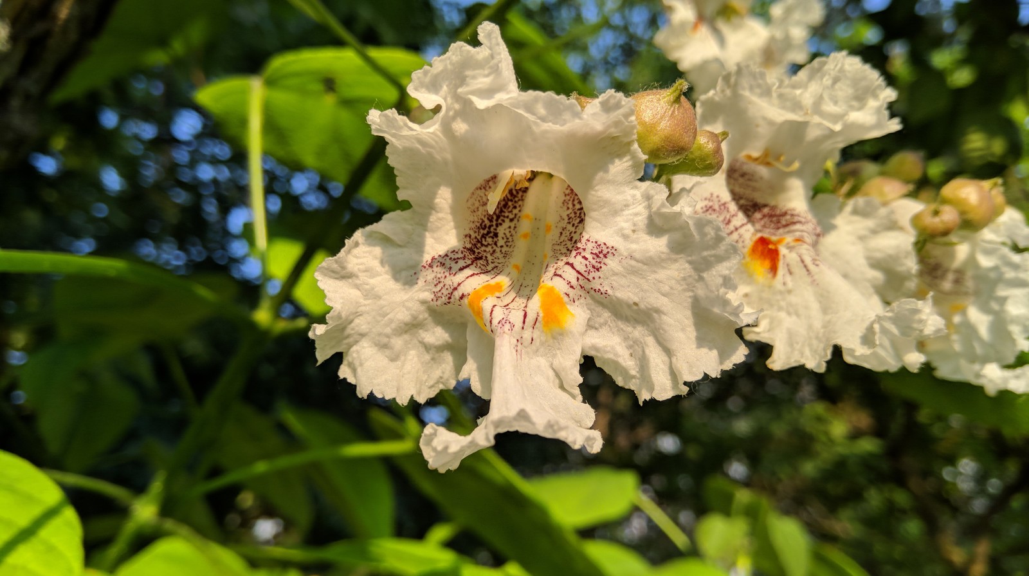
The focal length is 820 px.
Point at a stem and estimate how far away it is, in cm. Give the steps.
Pixel: (307, 459)
Edge pixels: (185, 495), (409, 440)
Apparent size = √((409 - 185)² + (495 - 440)²) = 231 px
Physical size ≈ 4.9 cm
Distance from the camera = focal length · physical size / apparent size = 820 · 4.9 / 231 = 17.4 cm
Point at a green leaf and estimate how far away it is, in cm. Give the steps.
Pixel: (319, 109)
Edge pixels: (195, 97), (391, 105)
Apparent size = √((391 - 195)² + (105 - 97)²) = 196 px
Physical size ≈ 4.5 cm
Distance from the camera = focal length · physical size / apparent size = 820 · 4.5 / 196 = 18.8 cm
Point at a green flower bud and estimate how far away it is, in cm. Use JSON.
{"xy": [665, 123], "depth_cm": 9.6}
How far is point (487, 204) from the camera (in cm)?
11.0
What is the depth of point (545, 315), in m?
0.101
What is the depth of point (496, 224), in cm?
11.2
